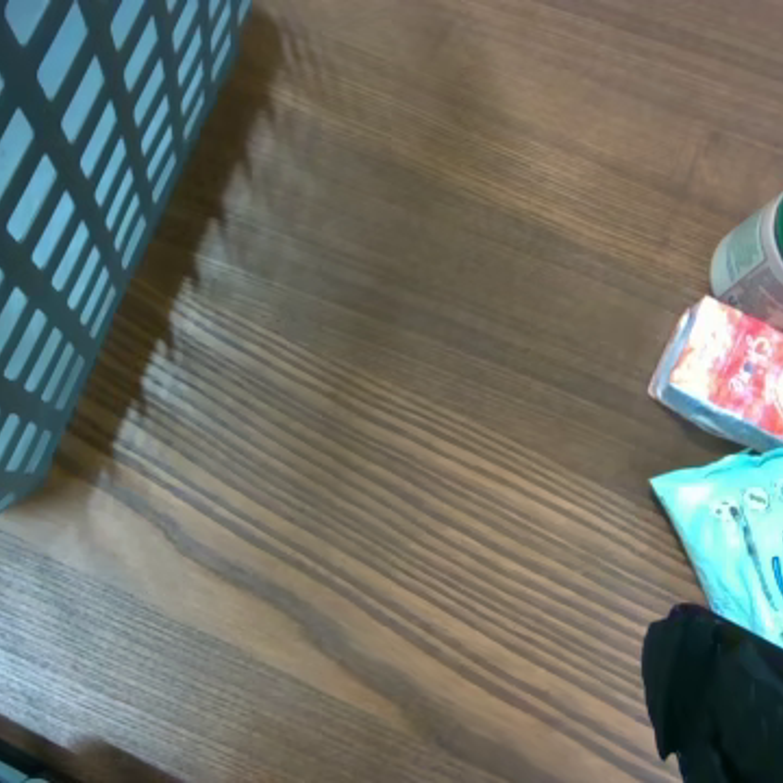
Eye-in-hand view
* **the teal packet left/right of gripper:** Right.
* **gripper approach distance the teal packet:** 20.3 cm.
